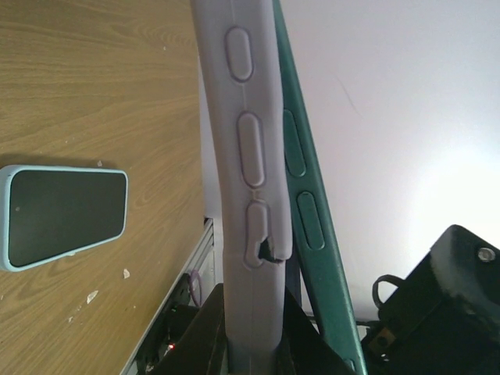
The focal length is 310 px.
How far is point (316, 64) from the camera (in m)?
0.620
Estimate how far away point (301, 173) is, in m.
0.070
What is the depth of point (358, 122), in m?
0.650
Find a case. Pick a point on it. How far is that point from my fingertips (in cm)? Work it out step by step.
Where the fingertips would meet: at (251, 300), depth ≈ 9.5 cm
Case: at (246, 156), depth ≈ 5.3 cm
Forward = object depth - fingertip depth = 5.3 - 9.5 = -4.2 cm
Right of the fingertips ≈ -0.1 cm
Down from the fingertips ≈ -4.0 cm
Distance = √(forward² + right² + down²) = √((-4.2)² + (-0.1)² + (-4.0)²) = 5.8 cm
